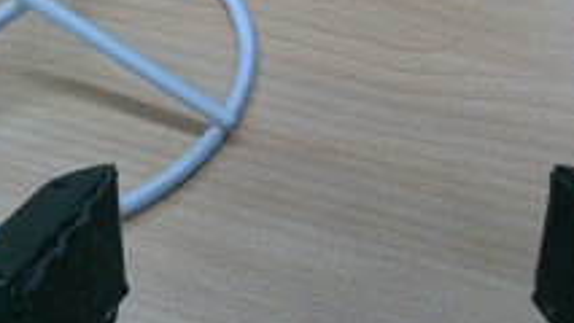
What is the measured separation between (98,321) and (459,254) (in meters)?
0.10

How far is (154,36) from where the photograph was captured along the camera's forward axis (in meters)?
0.19

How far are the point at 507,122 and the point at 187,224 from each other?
0.326ft

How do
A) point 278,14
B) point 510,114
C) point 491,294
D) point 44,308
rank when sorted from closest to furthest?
point 44,308
point 491,294
point 510,114
point 278,14

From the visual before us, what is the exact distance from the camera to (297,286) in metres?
0.14

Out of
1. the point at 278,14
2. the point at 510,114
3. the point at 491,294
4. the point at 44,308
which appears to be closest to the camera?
the point at 44,308

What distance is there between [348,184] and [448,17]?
7.9 cm

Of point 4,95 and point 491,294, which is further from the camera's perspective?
point 4,95

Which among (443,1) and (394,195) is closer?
(394,195)

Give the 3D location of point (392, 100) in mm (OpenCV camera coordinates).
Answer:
(32, -19, 180)

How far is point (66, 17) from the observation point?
0.16 m

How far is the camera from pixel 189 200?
0.16m

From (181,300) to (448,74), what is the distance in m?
0.11

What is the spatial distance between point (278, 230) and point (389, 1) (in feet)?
0.32

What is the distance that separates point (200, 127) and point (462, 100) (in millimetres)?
80

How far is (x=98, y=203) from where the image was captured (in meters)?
0.09

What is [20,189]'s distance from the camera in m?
0.16

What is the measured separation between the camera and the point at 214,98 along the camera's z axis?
179mm

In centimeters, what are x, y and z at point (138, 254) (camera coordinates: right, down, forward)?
(-3.8, 2.4, 14.9)

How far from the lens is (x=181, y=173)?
15.9cm

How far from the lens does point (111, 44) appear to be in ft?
0.54

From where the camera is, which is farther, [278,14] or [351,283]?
[278,14]

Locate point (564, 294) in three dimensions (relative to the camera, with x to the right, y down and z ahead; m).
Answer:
(0.043, 0.021, 0.091)
